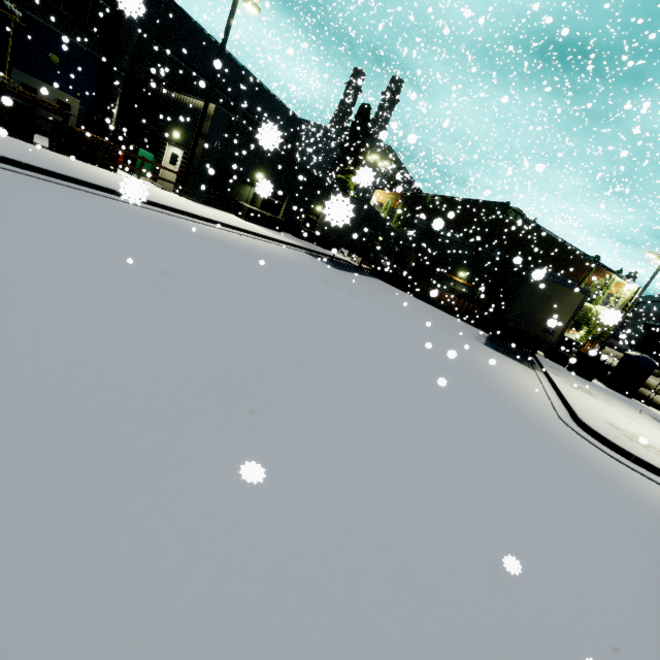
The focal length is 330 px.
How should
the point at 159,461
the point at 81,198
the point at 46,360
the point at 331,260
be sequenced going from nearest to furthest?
the point at 159,461, the point at 46,360, the point at 81,198, the point at 331,260

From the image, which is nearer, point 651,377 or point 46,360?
point 46,360

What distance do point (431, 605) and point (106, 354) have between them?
3.59 metres

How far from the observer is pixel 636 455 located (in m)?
7.80

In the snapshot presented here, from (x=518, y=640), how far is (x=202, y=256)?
914 centimetres

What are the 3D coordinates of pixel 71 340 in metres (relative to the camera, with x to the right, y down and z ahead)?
(-2.61, 0.11, 3.33)

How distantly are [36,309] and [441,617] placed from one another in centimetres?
469

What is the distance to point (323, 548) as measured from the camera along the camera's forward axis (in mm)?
2377

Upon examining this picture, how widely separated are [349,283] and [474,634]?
597 inches

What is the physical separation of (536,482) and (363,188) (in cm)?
5270

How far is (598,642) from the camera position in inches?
104

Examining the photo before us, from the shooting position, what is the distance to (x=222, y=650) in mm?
1627

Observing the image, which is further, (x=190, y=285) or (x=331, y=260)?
(x=331, y=260)

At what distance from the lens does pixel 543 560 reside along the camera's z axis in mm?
3291

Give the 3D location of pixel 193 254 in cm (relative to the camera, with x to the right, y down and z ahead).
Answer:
(-360, -200, 869)

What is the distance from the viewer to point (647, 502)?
19.7 ft

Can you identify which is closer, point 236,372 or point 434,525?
point 434,525

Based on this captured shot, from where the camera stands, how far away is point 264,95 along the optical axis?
92.7ft

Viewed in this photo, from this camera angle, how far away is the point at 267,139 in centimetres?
203

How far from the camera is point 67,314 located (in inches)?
147

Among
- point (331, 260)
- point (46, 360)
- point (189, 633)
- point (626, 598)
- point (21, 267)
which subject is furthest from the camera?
point (331, 260)

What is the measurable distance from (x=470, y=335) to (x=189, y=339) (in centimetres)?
1673

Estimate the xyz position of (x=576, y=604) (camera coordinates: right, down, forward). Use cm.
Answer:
(219, 243, 292)
